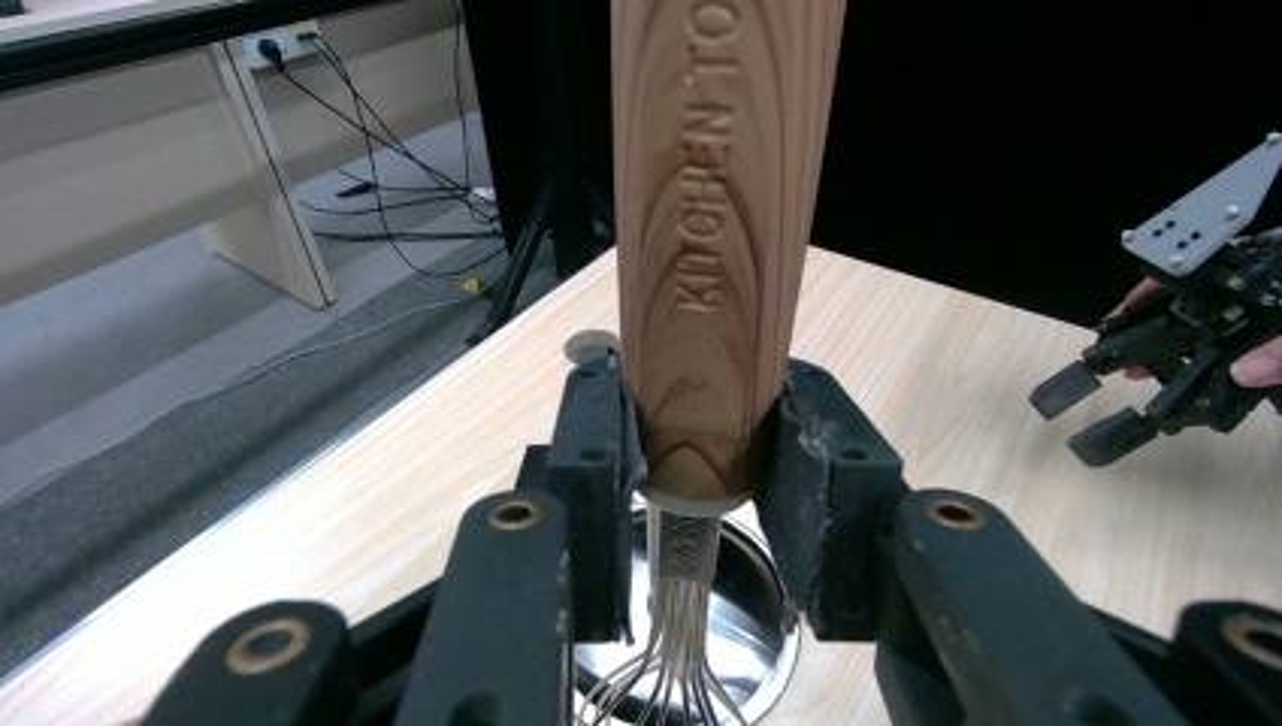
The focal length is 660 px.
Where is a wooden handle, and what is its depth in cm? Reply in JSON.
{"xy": [724, 62], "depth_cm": 7.1}
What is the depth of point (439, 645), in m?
0.053
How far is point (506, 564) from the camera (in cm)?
6.3
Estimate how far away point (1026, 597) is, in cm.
5.8
